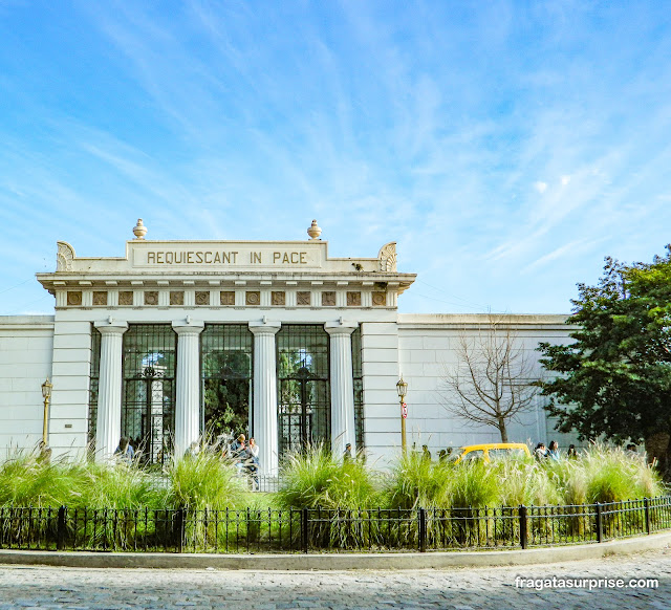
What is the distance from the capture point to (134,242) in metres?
26.0

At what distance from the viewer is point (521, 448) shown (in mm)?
20453

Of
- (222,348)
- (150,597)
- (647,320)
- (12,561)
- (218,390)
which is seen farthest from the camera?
(218,390)

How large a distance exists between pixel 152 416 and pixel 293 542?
17.2 metres

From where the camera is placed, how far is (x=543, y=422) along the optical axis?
27.0 meters

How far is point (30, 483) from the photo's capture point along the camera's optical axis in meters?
11.4

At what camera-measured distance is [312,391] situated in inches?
1126

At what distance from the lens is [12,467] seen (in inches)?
473

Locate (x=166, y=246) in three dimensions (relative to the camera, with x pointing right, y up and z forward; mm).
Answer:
(-6288, 2161, 25938)

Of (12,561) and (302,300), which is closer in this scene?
(12,561)

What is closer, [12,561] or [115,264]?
[12,561]

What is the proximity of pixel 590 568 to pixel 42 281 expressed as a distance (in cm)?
2137

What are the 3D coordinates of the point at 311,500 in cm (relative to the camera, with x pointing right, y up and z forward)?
(-37, -307, 1098)

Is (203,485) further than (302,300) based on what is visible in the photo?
No

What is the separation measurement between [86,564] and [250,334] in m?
16.4

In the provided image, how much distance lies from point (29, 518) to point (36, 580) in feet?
6.42

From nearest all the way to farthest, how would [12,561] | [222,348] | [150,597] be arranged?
[150,597], [12,561], [222,348]

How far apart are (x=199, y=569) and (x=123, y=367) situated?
1699cm

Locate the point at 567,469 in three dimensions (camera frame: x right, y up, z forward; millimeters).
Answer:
(4263, -3012, 12820)

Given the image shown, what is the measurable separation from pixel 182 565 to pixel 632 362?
59.7ft

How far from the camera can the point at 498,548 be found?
1076cm

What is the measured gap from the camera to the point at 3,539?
11.1 m

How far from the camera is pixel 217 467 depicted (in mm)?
11211
